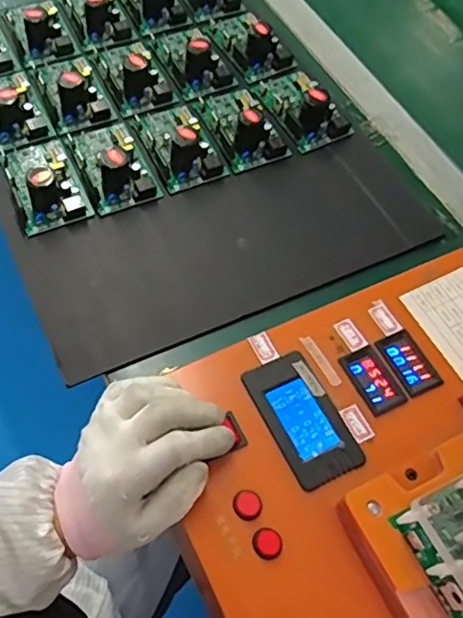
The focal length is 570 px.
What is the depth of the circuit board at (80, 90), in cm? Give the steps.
Edges: (61, 62), (90, 127)
True size ≈ 8.1 cm
Apparent size = sqrt((90 - 61)^2 + (127 - 62)^2) = 71 px
Depth = focal length * true size / apparent size = 570 * 8.1 / 71 = 65.0 cm
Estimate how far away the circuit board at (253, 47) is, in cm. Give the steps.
Edges: (210, 25), (295, 66)
True size ≈ 11.5 cm
Apparent size = sqrt((295 - 210)^2 + (66 - 25)^2) = 94 px
Depth = focal length * true size / apparent size = 570 * 11.5 / 94 = 69.7 cm
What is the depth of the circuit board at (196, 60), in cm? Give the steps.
Edges: (175, 32), (214, 92)
True size ≈ 8.5 cm
Apparent size = sqrt((214 - 175)^2 + (92 - 32)^2) = 72 px
Depth = focal length * true size / apparent size = 570 * 8.5 / 72 = 67.3 cm
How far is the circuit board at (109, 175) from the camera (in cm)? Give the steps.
Edges: (96, 129), (131, 207)
True size ≈ 9.0 cm
Apparent size = sqrt((131 - 96)^2 + (207 - 129)^2) = 85 px
Depth = focal length * true size / apparent size = 570 * 9.0 / 85 = 60.4 cm
